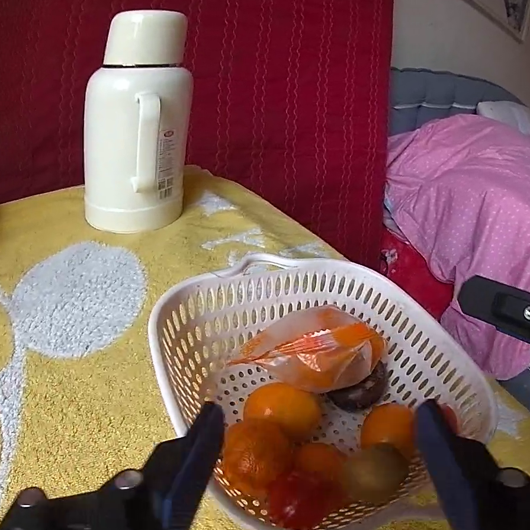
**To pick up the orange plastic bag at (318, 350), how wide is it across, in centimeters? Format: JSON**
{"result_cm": 4.8}

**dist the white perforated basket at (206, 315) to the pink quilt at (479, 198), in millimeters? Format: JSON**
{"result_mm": 1055}

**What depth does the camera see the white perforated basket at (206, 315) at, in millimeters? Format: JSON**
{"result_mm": 217}

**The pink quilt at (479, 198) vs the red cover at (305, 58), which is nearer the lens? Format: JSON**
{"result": "red cover"}

